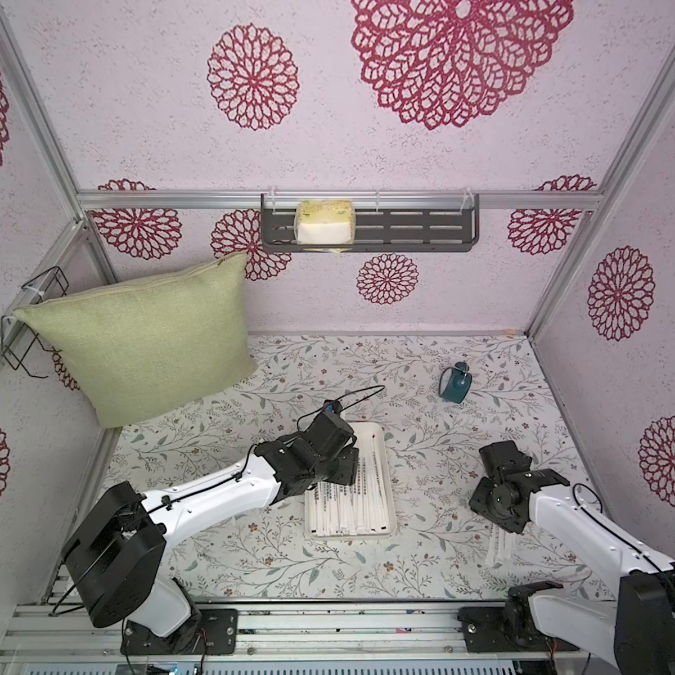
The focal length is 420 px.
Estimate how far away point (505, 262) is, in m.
1.123
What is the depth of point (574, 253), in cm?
105.0
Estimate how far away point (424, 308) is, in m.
1.232
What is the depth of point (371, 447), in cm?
99.9
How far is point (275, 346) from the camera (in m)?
1.216
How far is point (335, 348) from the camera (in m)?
1.213
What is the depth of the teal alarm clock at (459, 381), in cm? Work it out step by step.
Actual size: about 10.3 cm
Opposite edges: (453, 401), (465, 361)
Size in pixels = sqrt((465 - 453)^2 + (401 - 361)^2) = 42 px
Depth = focal length * actual size / size in pixels = 420 * 10.3 / 42 = 103.0 cm
